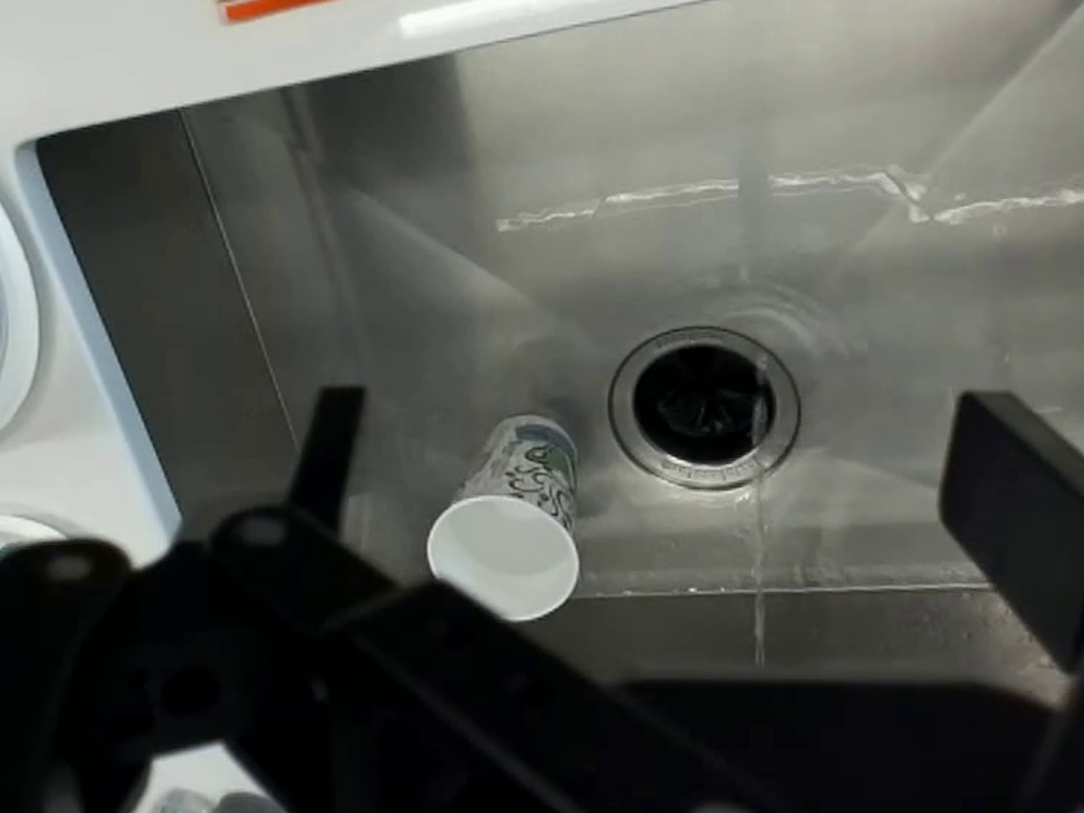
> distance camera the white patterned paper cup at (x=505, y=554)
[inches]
~24.9 in
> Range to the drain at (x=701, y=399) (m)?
~0.673 m
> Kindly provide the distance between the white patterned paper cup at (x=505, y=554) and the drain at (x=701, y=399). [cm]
~15.7 cm
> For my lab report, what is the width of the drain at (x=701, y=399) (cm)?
~11.3 cm
